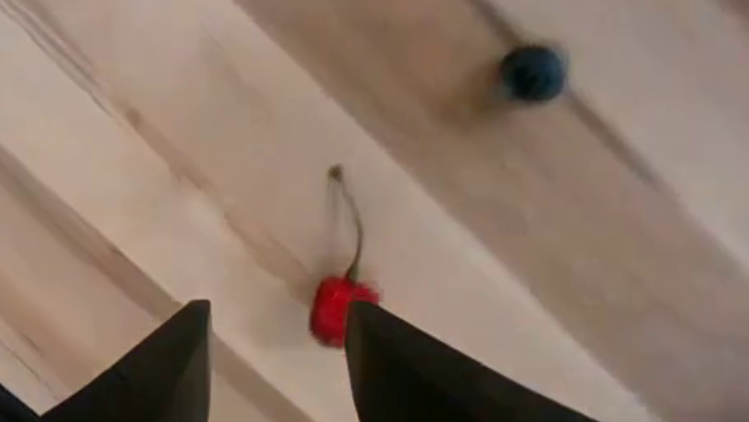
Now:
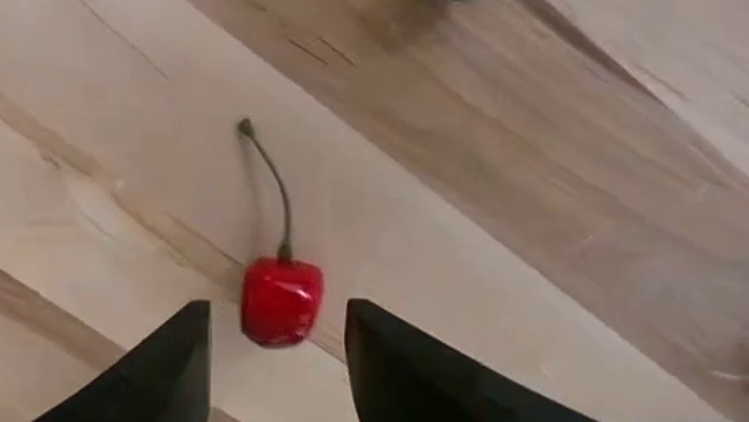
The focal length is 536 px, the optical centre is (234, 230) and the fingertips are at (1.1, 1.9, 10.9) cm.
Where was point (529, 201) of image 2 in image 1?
[558, 265]
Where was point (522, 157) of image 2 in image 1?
[560, 231]
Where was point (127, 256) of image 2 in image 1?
[224, 256]
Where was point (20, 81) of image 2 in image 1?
[163, 111]
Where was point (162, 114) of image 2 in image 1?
[270, 152]
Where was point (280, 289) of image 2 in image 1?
[345, 301]
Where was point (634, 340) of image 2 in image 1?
[629, 387]
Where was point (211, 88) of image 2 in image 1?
[313, 138]
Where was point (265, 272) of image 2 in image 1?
[335, 286]
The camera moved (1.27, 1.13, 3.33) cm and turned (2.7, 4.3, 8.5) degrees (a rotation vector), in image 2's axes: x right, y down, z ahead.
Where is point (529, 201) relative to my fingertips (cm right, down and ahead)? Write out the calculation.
Match in image 1: (558, 265)
Lens distortion: small
Without the rotation = (558, 265) rotated by (-2.7, -4.3, -8.5) degrees = (509, 245)
Parallax in y = 245 - 201 = 44 px
Pixels from centre = 245 - 230 = 15 px
Depth = (focal length * move down - pixels from centre * move ahead) / parallax = (536 * 1.13 - 15 * 3.33) / 44 = (605.68 - 49.95) / 44 = 555.73 / 44 = 12.6 cm
Right of the camera = (x - centre x) * depth / focal length = (529 - 234) * 12.6 / 536 = 6.9 cm
Down from the camera = (y - centre y) * depth / focal length = (201 - 230) * 12.6 / 536 = -0.7 cm
Offset = (right, down, depth) - fingertips = (6.9, -0.7, 12.6) - (1.1, 1.9, 10.9) = (5.8, -2.6, 1.7) cm
Is that point where the fingertips would close? no
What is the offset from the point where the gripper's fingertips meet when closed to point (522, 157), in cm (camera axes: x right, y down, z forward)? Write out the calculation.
Match in image 1: (560, 231)
Lens distortion: small
Without the rotation = (560, 231) rotated by (-2.7, -4.3, -8.5) degrees = (506, 212)
Parallax in y = 212 - 157 = 55 px
Pixels from centre = 212 - 230 = -18 px
Depth = (focal length * move down - pixels from centre * move ahead) / parallax = (536 * 1.13 - (-18) * 3.33) / 55 = (605.68 - (-59.94)) / 55 = 665.62 / 55 = 12.1 cm
Right of the camera = (x - centre x) * depth / focal length = (522 - 234) * 12.1 / 536 = 6.5 cm
Down from the camera = (y - centre y) * depth / focal length = (157 - 230) * 12.1 / 536 = -1.6 cm
Offset = (right, down, depth) - fingertips = (6.5, -1.6, 12.1) - (1.1, 1.9, 10.9) = (5.4, -3.5, 1.2) cm
Is that point where the fingertips would close? no
